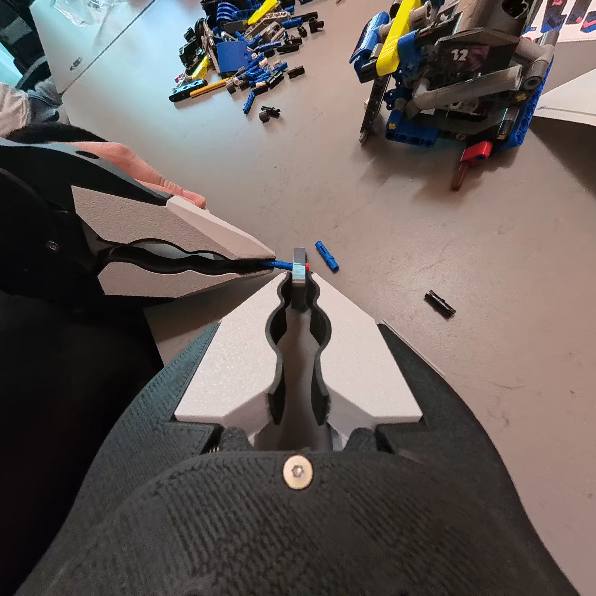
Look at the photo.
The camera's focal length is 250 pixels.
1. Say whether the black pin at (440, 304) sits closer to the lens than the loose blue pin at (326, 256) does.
yes
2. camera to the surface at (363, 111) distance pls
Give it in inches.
7.7
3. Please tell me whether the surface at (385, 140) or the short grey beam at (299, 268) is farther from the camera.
surface at (385, 140)
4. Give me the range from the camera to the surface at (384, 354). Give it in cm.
8.1
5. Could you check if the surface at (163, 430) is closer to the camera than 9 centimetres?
yes
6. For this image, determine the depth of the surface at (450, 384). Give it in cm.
12.0
